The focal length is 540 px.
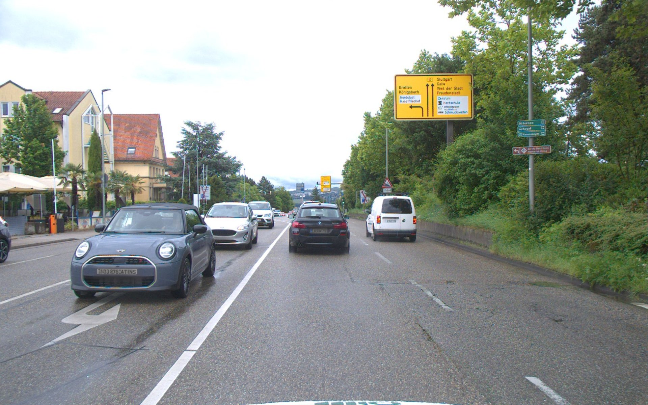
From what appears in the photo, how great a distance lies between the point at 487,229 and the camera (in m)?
18.4

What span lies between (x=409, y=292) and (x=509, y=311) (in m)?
1.95

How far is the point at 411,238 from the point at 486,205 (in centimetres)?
320

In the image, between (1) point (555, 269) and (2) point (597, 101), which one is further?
(2) point (597, 101)

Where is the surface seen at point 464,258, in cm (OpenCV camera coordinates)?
(370, 154, 1491)

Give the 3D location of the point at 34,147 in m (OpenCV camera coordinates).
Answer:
(-27.26, -4.54, 50.42)

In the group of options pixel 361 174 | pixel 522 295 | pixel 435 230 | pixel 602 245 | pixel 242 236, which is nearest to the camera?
pixel 522 295

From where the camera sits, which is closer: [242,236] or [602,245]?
[602,245]

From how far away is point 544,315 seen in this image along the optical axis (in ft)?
24.0

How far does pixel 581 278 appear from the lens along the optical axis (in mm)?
10949

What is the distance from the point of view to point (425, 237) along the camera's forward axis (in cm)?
2329

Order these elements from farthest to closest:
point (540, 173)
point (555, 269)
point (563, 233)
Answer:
point (540, 173) > point (563, 233) > point (555, 269)

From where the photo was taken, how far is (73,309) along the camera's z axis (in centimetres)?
753

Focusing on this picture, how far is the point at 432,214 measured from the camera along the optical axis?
27.9m

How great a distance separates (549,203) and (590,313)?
7.89m

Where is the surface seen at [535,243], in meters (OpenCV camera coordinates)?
(5.36, 1.09, 14.14)

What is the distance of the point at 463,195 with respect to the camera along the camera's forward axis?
21742mm

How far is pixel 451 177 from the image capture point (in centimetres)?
2309

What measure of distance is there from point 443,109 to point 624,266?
16079 mm

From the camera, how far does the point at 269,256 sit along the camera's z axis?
47.9ft

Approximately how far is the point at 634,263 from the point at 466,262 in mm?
4474

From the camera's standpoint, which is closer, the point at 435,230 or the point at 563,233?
the point at 563,233

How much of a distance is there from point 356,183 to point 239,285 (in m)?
59.9
